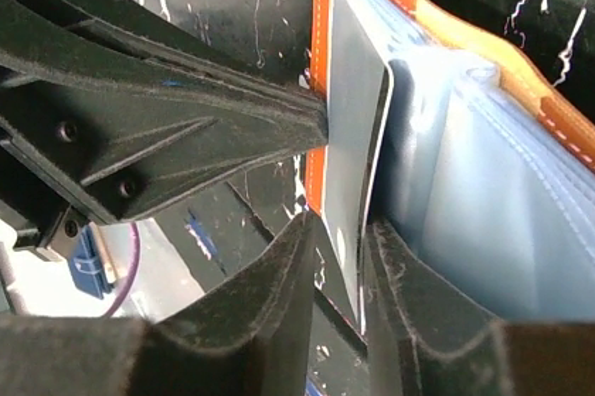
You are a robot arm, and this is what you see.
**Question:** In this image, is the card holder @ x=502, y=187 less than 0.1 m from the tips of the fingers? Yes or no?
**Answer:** Yes

